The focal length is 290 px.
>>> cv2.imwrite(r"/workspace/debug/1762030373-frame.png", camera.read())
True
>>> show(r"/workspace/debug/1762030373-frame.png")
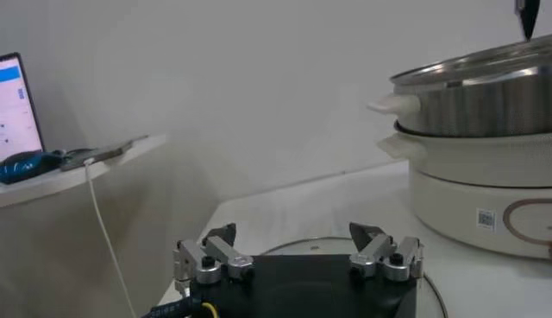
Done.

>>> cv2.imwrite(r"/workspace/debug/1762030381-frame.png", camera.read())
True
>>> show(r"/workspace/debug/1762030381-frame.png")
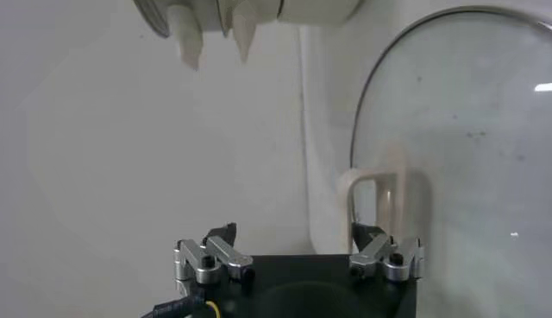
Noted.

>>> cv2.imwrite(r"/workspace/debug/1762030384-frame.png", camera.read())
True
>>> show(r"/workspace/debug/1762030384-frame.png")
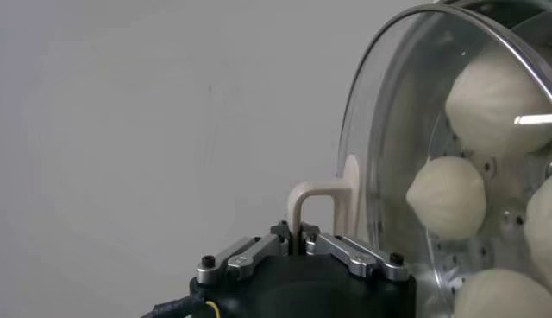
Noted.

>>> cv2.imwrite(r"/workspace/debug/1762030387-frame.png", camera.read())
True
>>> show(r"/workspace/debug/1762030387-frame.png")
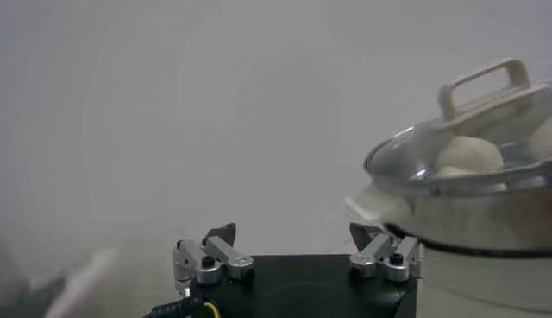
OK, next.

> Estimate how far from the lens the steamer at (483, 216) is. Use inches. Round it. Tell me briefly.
Maybe 9 inches.
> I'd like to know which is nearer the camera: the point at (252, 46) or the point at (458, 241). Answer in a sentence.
The point at (458, 241) is in front.
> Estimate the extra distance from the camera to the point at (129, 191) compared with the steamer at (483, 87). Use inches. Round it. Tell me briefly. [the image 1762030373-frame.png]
About 20 inches.
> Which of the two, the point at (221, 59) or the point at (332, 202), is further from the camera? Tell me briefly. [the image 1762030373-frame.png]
Farther: the point at (221, 59)
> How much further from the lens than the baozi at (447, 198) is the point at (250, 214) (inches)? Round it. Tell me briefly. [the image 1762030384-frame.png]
Something like 11 inches.
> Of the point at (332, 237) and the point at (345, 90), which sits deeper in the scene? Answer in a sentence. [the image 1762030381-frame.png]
The point at (332, 237) is farther.
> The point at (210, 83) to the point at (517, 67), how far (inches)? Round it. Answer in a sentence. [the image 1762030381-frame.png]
I'd say 21 inches.
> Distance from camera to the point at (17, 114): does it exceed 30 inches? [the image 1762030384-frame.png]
No
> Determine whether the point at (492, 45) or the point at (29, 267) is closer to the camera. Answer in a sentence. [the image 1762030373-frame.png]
The nearer one is the point at (492, 45).
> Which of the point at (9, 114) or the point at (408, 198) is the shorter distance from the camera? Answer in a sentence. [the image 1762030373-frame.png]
It looks like the point at (408, 198) is nearer.
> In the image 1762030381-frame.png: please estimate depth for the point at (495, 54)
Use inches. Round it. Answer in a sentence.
It's about 6 inches away.
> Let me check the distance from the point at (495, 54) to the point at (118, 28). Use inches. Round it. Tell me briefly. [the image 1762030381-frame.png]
About 24 inches apart.
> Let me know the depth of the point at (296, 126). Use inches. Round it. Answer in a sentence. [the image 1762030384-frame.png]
The camera is 20 inches from the point at (296, 126).
